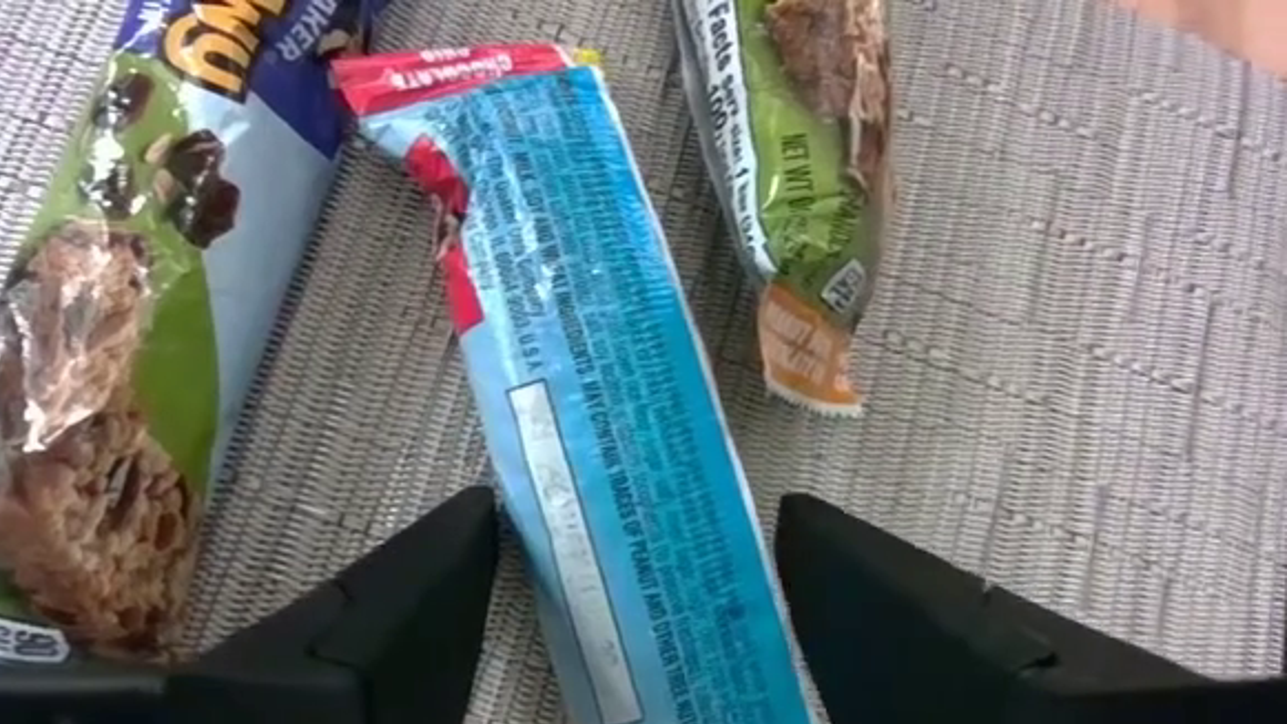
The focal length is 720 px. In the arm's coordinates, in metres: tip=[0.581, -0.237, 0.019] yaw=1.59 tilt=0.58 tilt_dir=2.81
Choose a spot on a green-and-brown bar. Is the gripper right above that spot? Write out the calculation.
Green-and-brown bar: pixel (83, 421)
Where the gripper would land: (650, 529)
Offset right in the image ≈ -0.076 m
Offset up in the image ≈ 0.012 m
Image right, in the arm's axes = (cos(yaw), sin(yaw)) = (cos(1.59), sin(1.59)) = (-0.019, 1.000)
Image up, in the arm's axes = (-sin(yaw), cos(yaw)) = (-1.000, -0.019)
Move = offset right · image right + offset up · image up = -0.076 · (-0.019, 1.000) + 0.012 · (-1.000, -0.019) = (-0.011, -0.076) m
Target = tip + move = (0.581, -0.237) + (-0.011, -0.076) = (0.570, -0.313) m
Distance to move = √((-0.011)² + (-0.076)²) = 0.077 m
Lined up (within 0.02 m)? 0.077 ≥ 0.02, so no
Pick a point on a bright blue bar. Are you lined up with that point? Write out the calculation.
Bright blue bar: pixel (601, 421)
Where the gripper would land: (650, 529)
Offset right in the image ≈ -0.013 m
Offset up in the image ≈ 0.013 m
Image right, in the arm's axes = (cos(yaw), sin(yaw)) = (cos(1.59), sin(1.59)) = (-0.019, 1.000)
Image up, in the arm's axes = (-sin(yaw), cos(yaw)) = (-1.000, -0.019)
Move = offset right · image right + offset up · image up = -0.013 · (-0.019, 1.000) + 0.013 · (-1.000, -0.019) = (-0.013, -0.013) m
Target = tip + move = (0.581, -0.237) + (-0.013, -0.013) = (0.568, -0.250) m
Distance to move = √((-0.013)² + (-0.013)²) = 0.018 m
Lined up (within 0.02 m)? 0.018 < 0.02, so yes
